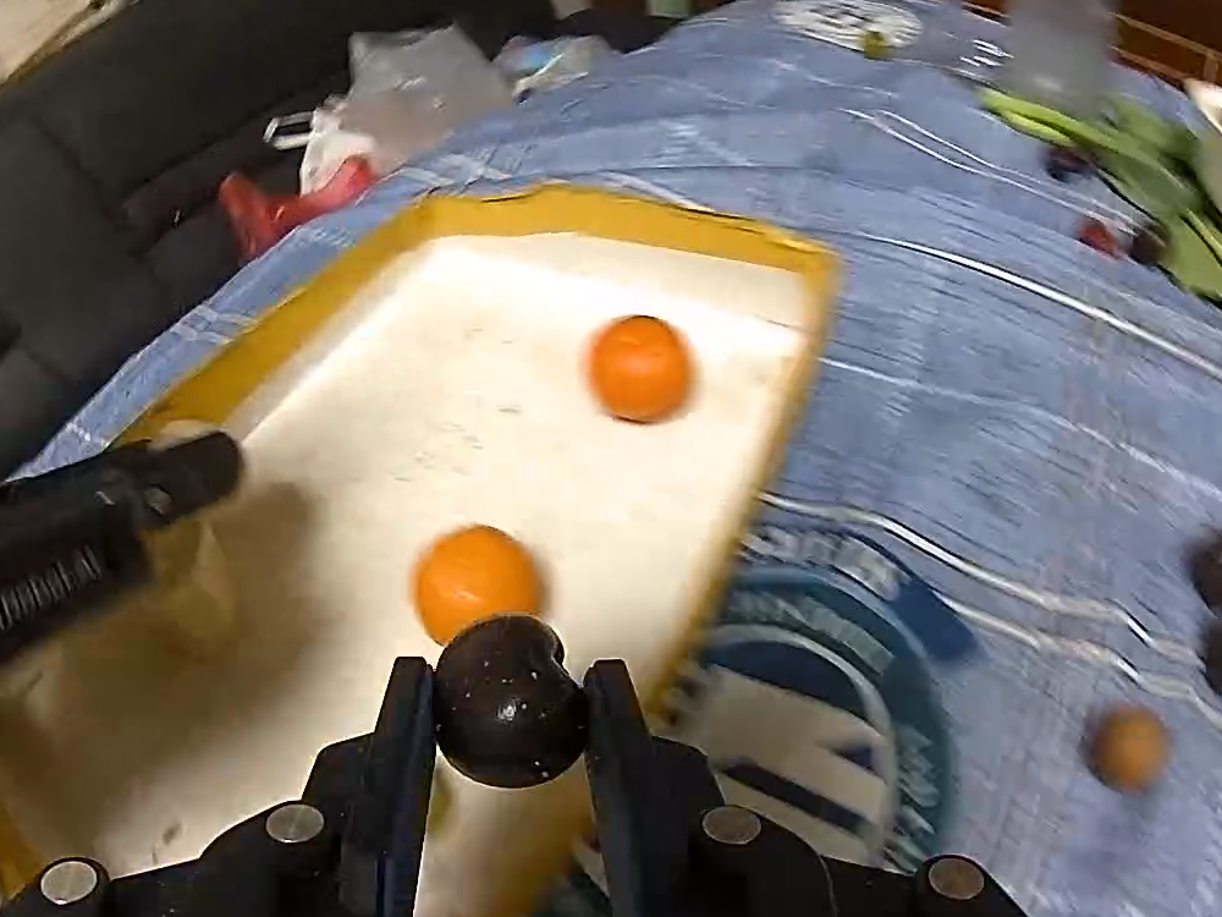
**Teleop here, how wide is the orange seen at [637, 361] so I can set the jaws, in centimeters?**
Looks like 3.3 cm.

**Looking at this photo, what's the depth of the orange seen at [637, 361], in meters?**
Looks like 0.234 m.

